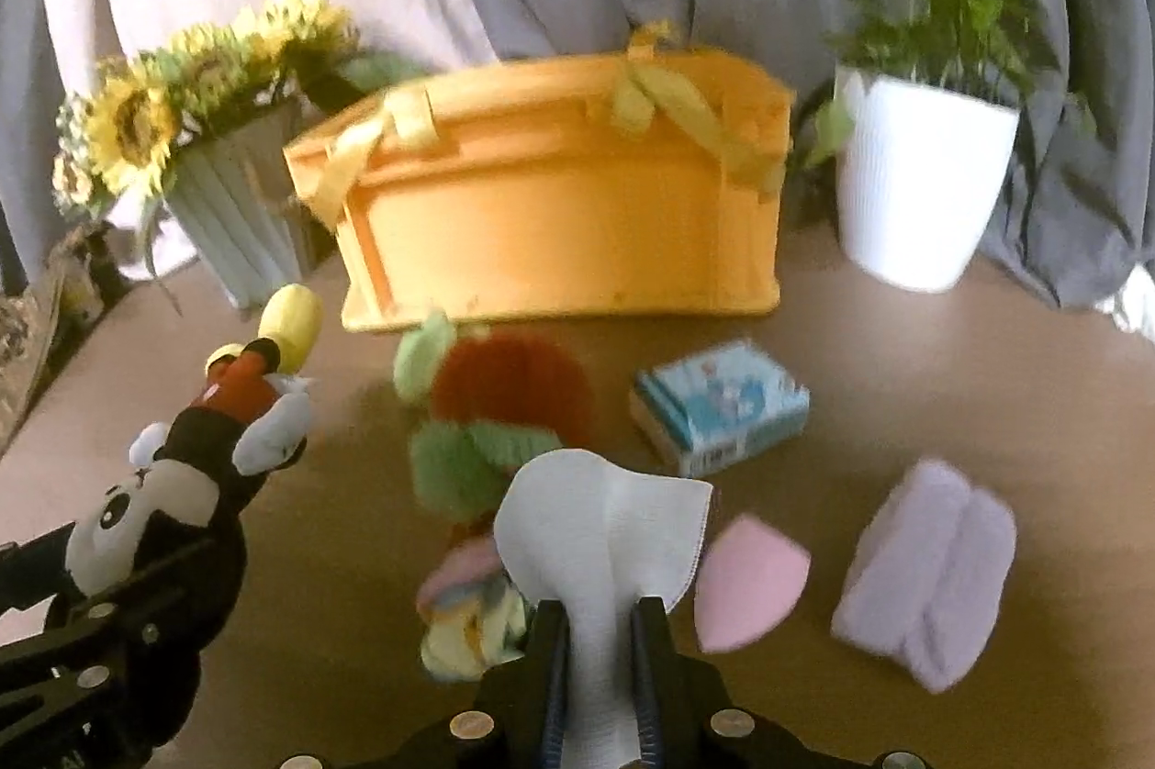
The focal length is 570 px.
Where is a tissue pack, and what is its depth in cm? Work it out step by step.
Location: (723, 404)
Edge pixels: (645, 434), (795, 382)
Span in pixels = sqrt((795 - 645)**2 + (434 - 382)**2) = 159 px
Actual span ~ 7.6 cm
Depth = focal length * actual span / span in pixels = 570 * 7.6 / 159 = 27.2 cm
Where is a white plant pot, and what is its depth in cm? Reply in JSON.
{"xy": [921, 183], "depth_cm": 29.4}
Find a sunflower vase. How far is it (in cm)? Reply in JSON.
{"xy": [223, 183], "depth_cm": 32.8}
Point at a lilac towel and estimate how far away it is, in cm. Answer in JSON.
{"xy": [925, 569], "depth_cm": 17.6}
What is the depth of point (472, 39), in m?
0.43
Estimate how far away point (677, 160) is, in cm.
26.3
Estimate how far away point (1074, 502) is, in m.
0.22
